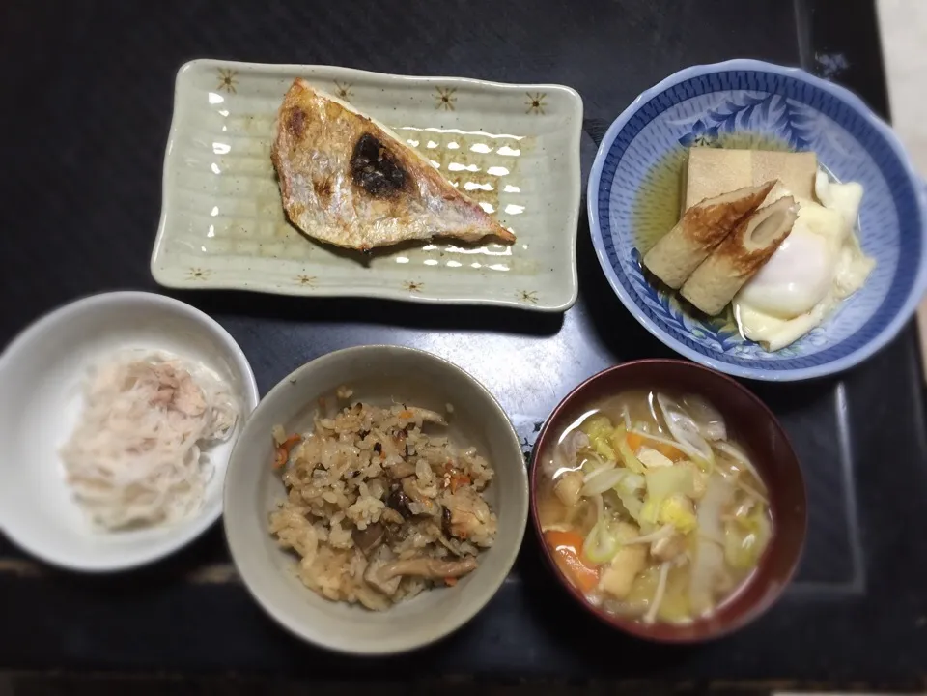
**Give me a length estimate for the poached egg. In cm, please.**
8.9

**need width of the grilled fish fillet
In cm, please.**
6.2

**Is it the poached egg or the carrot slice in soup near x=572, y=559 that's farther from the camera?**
poached egg

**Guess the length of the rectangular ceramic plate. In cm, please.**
20.4

